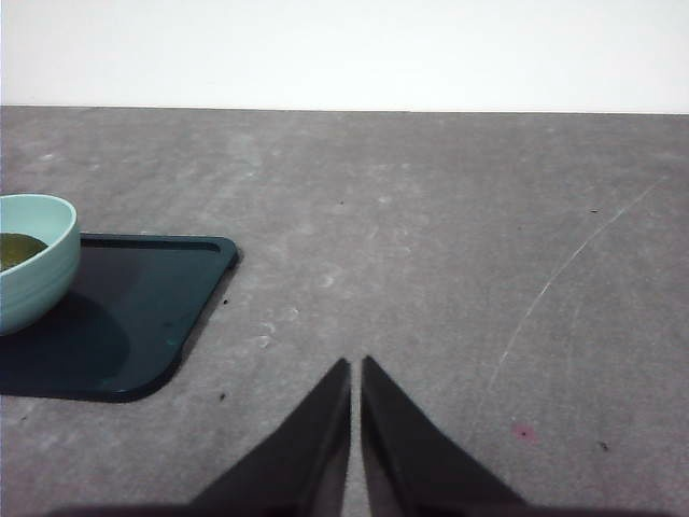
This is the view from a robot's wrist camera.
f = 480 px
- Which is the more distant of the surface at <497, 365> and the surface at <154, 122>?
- The surface at <154, 122>.
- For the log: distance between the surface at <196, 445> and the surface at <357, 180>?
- 32.1 centimeters.
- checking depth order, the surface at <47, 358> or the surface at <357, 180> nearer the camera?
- The surface at <47, 358>.
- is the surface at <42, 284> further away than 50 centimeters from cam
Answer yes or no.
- No.
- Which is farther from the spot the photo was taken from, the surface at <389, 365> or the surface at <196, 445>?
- The surface at <389, 365>.
